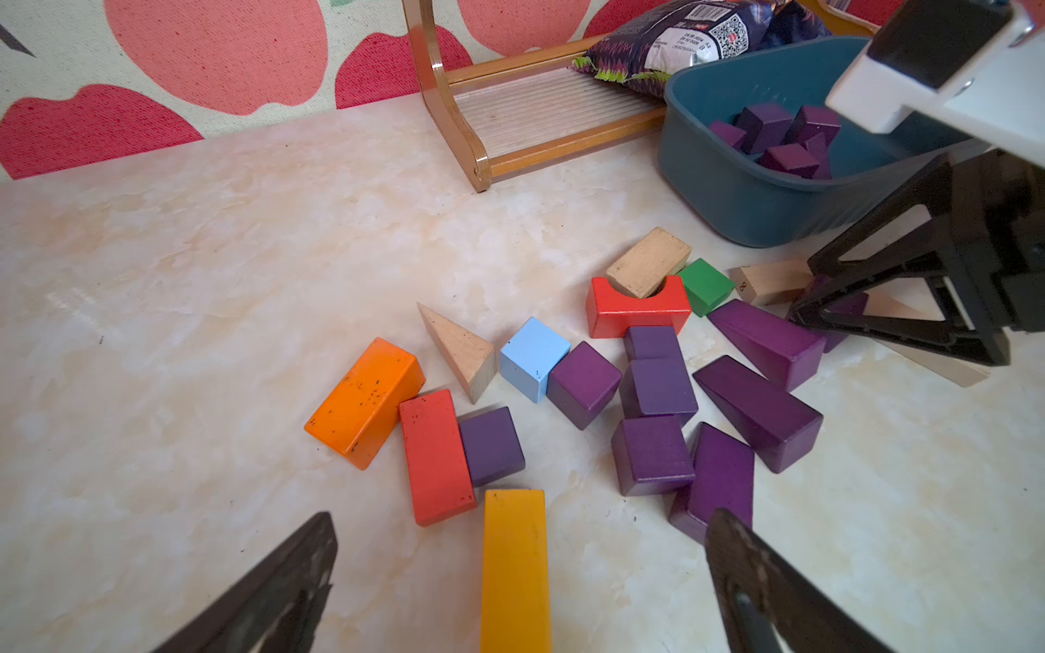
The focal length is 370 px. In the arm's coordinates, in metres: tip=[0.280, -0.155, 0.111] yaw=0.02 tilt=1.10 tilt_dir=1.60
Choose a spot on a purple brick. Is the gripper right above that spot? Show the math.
Purple brick: pixel (778, 425)
Where the gripper would land: (519, 559)
Gap right in the image ≈ 0.137 m
Gap up in the image ≈ 0.055 m
Image right, in the arm's axes = (cos(yaw), sin(yaw)) = (cos(0.02), sin(0.02)) = (1.000, 0.020)
Image up, in the arm's axes = (-sin(yaw), cos(yaw)) = (-0.020, 1.000)
Move = gap right · image right + gap up · image up = 0.137 · (1.000, 0.020) + 0.055 · (-0.020, 1.000) = (0.136, 0.058) m
Goal = tip + move = (0.280, -0.155) + (0.136, 0.058) = (0.416, -0.097) m
Distance to move = √(0.136² + 0.058²) = 0.148 m
Lined up (within 0.02 m)? 0.148 ≥ 0.02, so no
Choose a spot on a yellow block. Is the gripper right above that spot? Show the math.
Yellow block: pixel (517, 604)
Where the gripper would land: (519, 559)
Gap right in the image ≈ -0.001 m
Gap up in the image ≈ -0.015 m
Image right, in the arm's axes = (cos(yaw), sin(yaw)) = (cos(0.02), sin(0.02)) = (1.000, 0.020)
Image up, in the arm's axes = (-sin(yaw), cos(yaw)) = (-0.020, 1.000)
Move = gap right · image right + gap up · image up = -0.001 · (1.000, 0.020) + (-0.015) · (-0.020, 1.000) = (-0.001, -0.015) m
Goal = tip + move = (0.280, -0.155) + (-0.001, -0.015) = (0.279, -0.170) m
Distance to move = √((-0.001)² + (-0.015)²) = 0.015 m
Lined up (within 0.02 m)? 0.015 < 0.02, so yes
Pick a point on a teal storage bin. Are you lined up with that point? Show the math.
Teal storage bin: pixel (763, 207)
Where the gripper would land: (519, 559)
Gap right in the image ≈ 0.172 m
Gap up in the image ≈ 0.191 m
Image right, in the arm's axes = (cos(yaw), sin(yaw)) = (cos(0.02), sin(0.02)) = (1.000, 0.020)
Image up, in the arm's axes = (-sin(yaw), cos(yaw)) = (-0.020, 1.000)
Move = gap right · image right + gap up · image up = 0.172 · (1.000, 0.020) + 0.191 · (-0.020, 1.000) = (0.168, 0.194) m
Goal = tip + move = (0.280, -0.155) + (0.168, 0.194) = (0.448, 0.039) m
Distance to move = √(0.168² + 0.194²) = 0.257 m
Lined up (within 0.02 m)? 0.257 ≥ 0.02, so no
